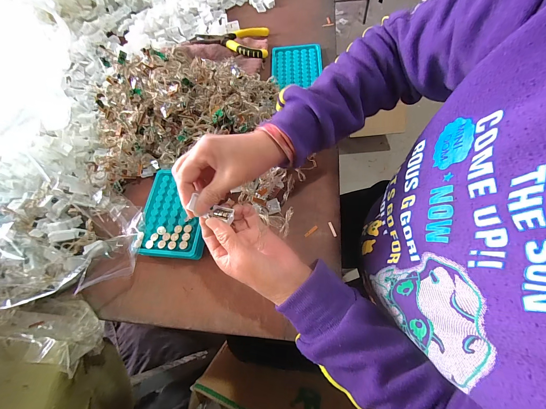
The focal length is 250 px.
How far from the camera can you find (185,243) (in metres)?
0.331

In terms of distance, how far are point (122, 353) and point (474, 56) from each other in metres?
0.936

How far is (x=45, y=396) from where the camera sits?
0.892 ft

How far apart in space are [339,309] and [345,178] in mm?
994

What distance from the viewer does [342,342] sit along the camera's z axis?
0.238m

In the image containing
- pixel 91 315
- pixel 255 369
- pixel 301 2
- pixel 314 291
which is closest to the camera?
pixel 314 291

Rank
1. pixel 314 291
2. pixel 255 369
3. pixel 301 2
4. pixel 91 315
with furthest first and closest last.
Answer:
1. pixel 301 2
2. pixel 255 369
3. pixel 91 315
4. pixel 314 291

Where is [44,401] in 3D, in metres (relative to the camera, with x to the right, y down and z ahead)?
(-0.251, 0.217, 0.270)

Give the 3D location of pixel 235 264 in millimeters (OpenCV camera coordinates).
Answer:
(-39, 62, 254)

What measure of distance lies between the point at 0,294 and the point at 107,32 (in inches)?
24.01

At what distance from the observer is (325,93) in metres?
0.272

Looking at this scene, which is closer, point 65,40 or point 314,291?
point 314,291

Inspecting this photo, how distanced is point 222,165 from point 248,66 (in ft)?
1.089

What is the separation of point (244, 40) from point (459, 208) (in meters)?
0.515

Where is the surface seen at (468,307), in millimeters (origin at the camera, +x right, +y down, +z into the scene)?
(136, 71, 170)

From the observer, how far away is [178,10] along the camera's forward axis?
0.581m

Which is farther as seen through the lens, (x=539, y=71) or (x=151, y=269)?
(x=151, y=269)

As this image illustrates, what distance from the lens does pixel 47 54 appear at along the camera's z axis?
0.527 meters

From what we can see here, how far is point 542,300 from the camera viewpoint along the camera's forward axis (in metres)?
0.133

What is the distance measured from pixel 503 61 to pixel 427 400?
0.283 m

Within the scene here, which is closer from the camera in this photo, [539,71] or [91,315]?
[539,71]

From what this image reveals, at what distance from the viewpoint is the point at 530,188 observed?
0.493 ft

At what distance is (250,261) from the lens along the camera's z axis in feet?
0.838
